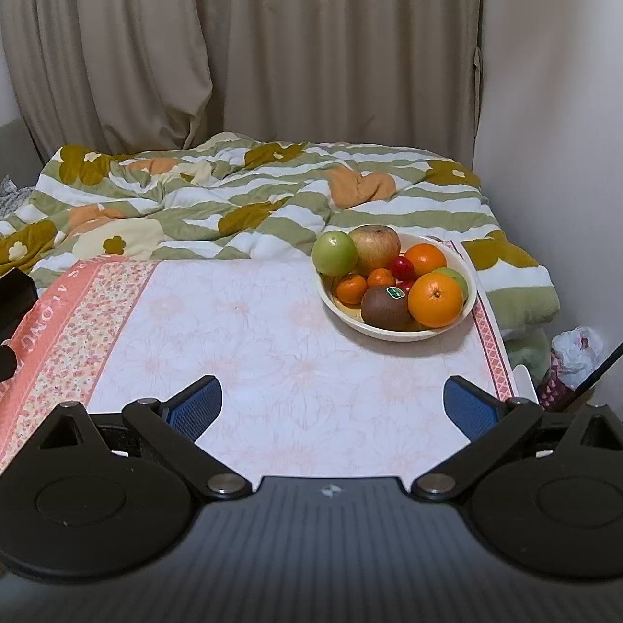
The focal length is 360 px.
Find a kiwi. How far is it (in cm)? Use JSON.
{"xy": [385, 305], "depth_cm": 38.3}
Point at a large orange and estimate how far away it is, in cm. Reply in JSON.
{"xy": [435, 299], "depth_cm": 35.1}
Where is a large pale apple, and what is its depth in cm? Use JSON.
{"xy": [376, 243], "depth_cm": 43.3}
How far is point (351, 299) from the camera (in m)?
0.422
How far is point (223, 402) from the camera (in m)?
0.341
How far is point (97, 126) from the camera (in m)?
1.267
